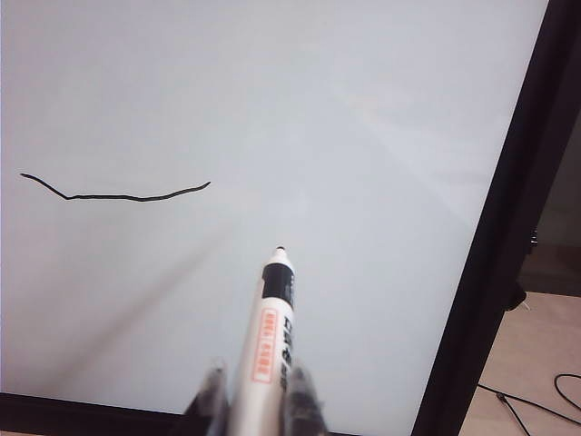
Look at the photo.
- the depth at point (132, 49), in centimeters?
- Around 27.9cm.
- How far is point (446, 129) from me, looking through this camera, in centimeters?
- The camera is 29.5cm from point (446, 129).
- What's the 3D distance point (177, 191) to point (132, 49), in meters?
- 0.101m
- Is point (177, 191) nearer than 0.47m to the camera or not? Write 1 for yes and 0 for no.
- 1
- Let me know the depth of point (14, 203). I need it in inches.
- Depth: 12.5in.
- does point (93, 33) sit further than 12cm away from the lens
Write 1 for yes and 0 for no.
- 1
